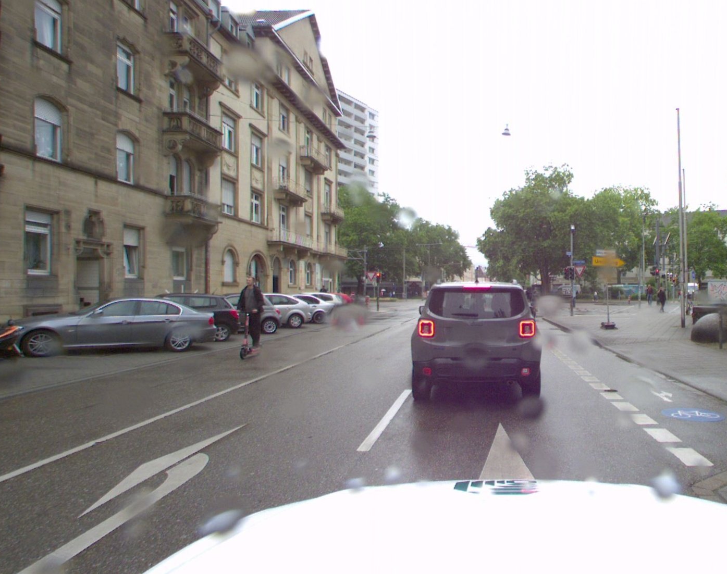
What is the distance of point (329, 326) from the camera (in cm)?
2554

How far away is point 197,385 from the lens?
31.5 feet

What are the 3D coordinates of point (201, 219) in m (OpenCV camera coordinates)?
(-7.01, -3.10, 26.05)

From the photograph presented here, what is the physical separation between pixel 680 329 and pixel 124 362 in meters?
15.9

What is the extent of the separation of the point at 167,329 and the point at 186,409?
25.8ft

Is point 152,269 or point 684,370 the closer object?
point 684,370

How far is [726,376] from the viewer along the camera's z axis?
7.35 metres

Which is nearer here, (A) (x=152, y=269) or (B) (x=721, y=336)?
(B) (x=721, y=336)

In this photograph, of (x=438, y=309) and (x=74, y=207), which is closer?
(x=438, y=309)

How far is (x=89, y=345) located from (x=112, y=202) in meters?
9.74

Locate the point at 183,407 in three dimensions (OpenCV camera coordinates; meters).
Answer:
(-2.29, 1.62, 7.67)

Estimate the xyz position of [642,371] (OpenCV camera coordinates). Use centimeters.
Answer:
(530, 160, 866)

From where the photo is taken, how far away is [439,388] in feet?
21.1

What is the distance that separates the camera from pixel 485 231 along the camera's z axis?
7740 cm

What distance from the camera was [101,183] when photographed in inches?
858

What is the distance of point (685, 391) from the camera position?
266 inches

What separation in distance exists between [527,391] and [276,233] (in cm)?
3243

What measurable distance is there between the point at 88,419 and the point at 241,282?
25.2 m

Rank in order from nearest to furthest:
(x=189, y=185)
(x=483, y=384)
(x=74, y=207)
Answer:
(x=483, y=384), (x=74, y=207), (x=189, y=185)

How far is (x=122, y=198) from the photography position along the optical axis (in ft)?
74.8

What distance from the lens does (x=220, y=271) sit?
30.0m

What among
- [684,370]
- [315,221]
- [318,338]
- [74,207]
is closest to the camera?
[684,370]

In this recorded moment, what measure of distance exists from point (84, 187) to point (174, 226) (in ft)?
16.8
